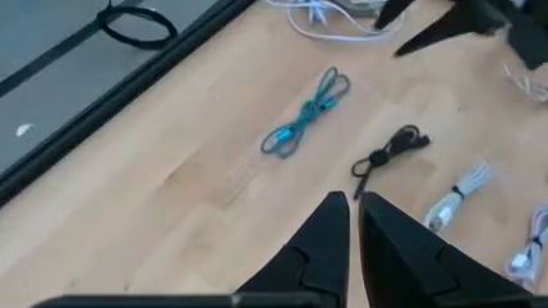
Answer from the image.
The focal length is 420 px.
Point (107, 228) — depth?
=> Seen from the camera, point (107, 228) lies at a depth of 44.2 cm.
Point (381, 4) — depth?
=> Seen from the camera, point (381, 4) lies at a depth of 58.2 cm.
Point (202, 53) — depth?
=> Seen from the camera, point (202, 53) lies at a depth of 56.5 cm.
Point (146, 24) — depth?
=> Seen from the camera, point (146, 24) lies at a depth of 174.9 cm.
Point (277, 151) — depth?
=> Seen from the camera, point (277, 151) lies at a depth of 48.1 cm.
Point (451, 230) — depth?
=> Seen from the camera, point (451, 230) lies at a depth of 42.2 cm.
